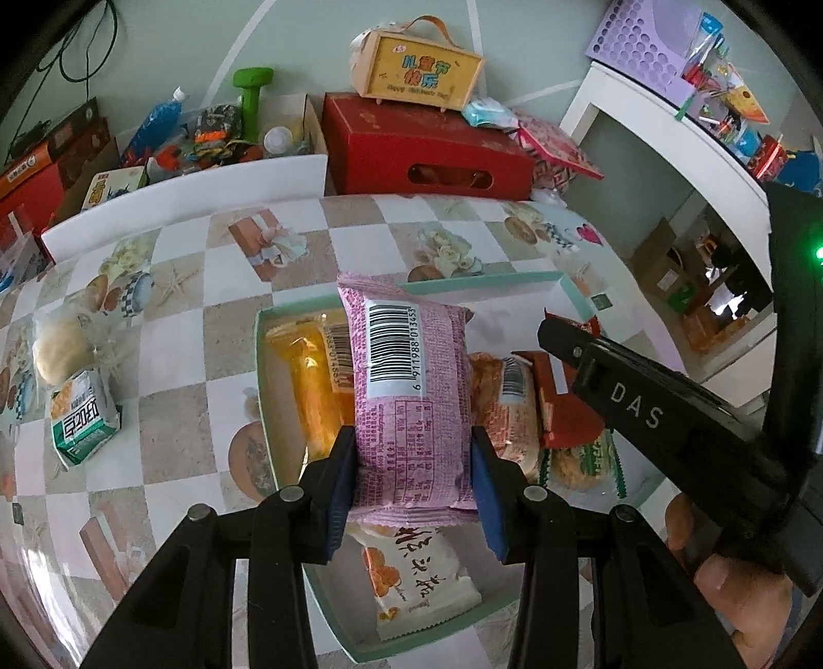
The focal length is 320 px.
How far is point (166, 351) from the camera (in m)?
0.193
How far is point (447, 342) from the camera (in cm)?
11.5
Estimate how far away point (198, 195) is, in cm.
26.4
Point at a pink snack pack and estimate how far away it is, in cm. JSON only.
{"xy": [412, 417], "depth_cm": 10.3}
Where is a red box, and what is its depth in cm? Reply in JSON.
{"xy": [390, 147], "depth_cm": 36.5}
